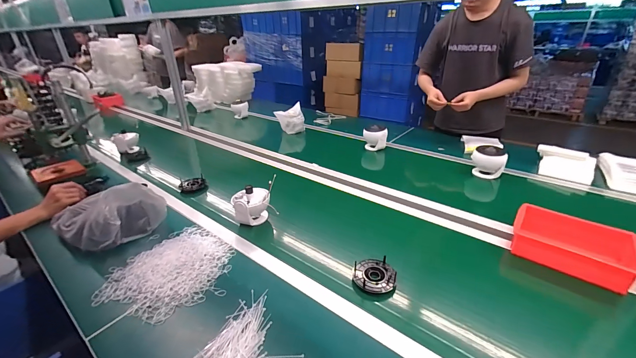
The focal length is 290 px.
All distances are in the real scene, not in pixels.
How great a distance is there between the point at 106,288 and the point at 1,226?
412 mm

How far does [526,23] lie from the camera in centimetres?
121.3

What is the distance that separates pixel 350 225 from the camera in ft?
3.505

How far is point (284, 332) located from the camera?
1.859 ft

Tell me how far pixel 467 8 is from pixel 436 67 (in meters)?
0.283

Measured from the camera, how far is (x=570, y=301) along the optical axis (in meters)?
0.774

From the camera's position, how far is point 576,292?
76.2 cm

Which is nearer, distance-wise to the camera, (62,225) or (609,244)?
(609,244)

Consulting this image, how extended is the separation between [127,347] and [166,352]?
72 millimetres

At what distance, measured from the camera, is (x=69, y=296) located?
2.211 ft

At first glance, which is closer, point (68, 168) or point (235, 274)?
point (235, 274)

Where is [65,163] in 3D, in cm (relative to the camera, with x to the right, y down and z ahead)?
(-112.1, -6.7, 127.3)

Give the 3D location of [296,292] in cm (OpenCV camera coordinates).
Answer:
(-4.8, 25.3, 63.9)

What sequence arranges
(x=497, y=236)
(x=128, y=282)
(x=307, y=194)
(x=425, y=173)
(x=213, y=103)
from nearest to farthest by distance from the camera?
1. (x=128, y=282)
2. (x=497, y=236)
3. (x=307, y=194)
4. (x=425, y=173)
5. (x=213, y=103)

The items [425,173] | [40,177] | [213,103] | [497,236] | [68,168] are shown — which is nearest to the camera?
[497,236]

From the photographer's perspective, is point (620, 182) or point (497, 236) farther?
point (620, 182)

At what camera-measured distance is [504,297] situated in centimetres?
89.0

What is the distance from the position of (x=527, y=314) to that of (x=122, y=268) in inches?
44.78

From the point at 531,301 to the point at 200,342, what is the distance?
2.943ft

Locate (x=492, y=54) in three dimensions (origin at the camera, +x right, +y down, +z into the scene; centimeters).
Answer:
(79.2, -56.7, 130.2)

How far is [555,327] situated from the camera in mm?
820

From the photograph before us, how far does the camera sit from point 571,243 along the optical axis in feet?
2.527

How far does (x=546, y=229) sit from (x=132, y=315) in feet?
3.450
